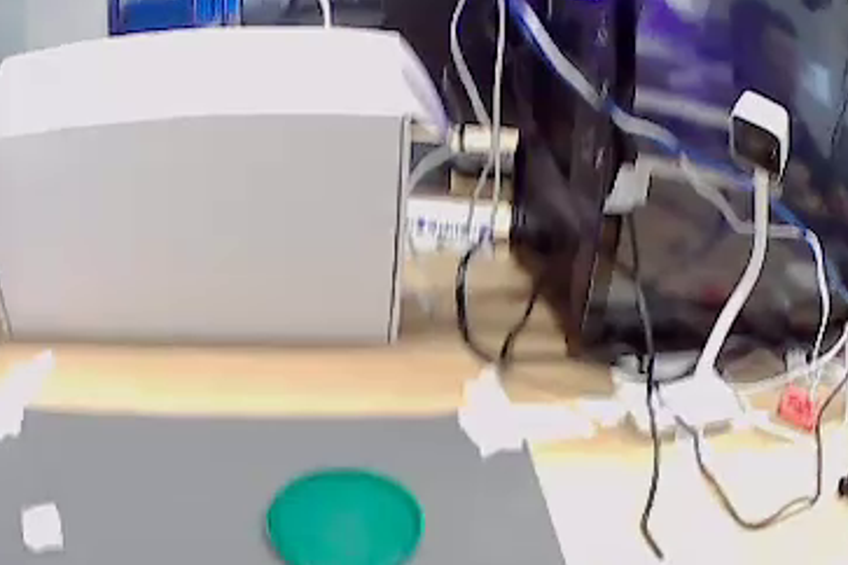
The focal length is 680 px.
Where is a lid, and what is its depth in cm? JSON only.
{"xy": [344, 526], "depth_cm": 35.2}
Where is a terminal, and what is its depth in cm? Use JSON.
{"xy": [45, 526], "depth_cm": 34.2}
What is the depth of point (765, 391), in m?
0.451
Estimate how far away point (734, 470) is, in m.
0.374
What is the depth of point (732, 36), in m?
0.352
